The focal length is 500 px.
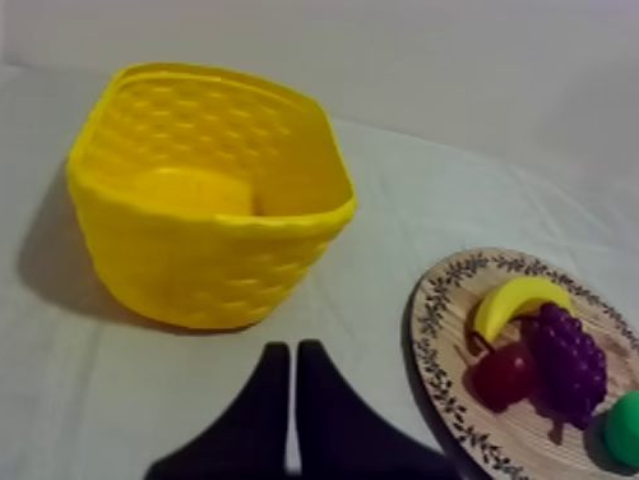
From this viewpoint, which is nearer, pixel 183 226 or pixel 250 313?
pixel 183 226

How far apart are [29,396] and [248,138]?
317 millimetres

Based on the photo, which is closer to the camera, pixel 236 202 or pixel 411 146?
pixel 236 202

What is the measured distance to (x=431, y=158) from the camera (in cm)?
69.2

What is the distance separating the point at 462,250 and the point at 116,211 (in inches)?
15.03

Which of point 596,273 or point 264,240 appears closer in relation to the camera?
point 264,240

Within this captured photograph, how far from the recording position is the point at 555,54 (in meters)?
0.67

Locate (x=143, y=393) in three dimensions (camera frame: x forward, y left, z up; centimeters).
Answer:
(29.3, 11.2, -9.9)

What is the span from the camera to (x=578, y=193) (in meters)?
0.79

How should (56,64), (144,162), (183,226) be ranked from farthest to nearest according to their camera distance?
(56,64), (144,162), (183,226)

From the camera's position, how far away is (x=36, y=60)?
0.60 meters

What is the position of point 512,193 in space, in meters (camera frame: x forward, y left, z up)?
(0.688, -0.285, 0.068)

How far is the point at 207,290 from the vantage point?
0.31 m

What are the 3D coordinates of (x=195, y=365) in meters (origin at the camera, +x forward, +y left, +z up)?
(0.323, 0.084, -0.086)

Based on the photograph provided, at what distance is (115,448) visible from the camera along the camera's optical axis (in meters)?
0.26

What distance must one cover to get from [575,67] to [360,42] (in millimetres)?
361

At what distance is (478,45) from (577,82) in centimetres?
19.7

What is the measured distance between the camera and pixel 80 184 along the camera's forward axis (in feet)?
0.84

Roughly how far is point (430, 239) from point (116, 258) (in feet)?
1.12

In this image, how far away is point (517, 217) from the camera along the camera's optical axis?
2.068ft

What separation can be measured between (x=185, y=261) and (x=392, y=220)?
0.30 metres

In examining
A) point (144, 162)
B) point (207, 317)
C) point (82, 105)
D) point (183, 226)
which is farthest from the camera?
point (82, 105)

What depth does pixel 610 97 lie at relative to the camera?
72.1cm
